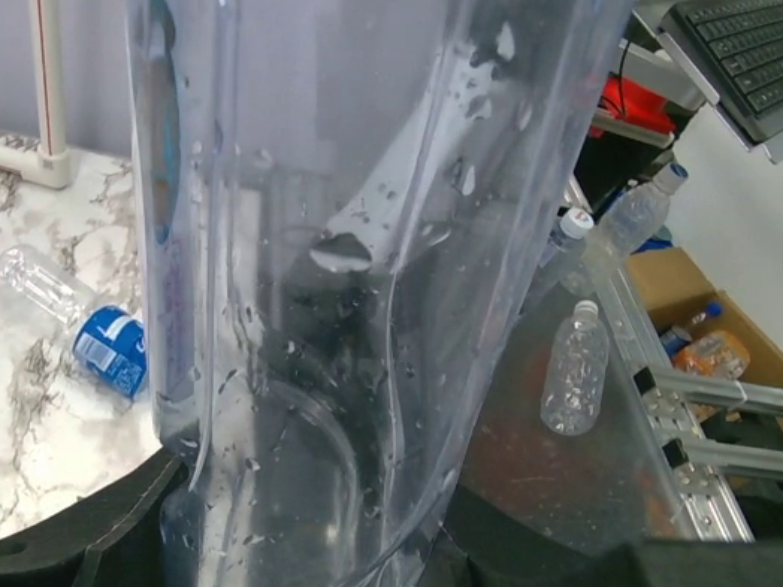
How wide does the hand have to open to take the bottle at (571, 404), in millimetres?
63 millimeters
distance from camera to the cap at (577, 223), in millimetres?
627 millimeters
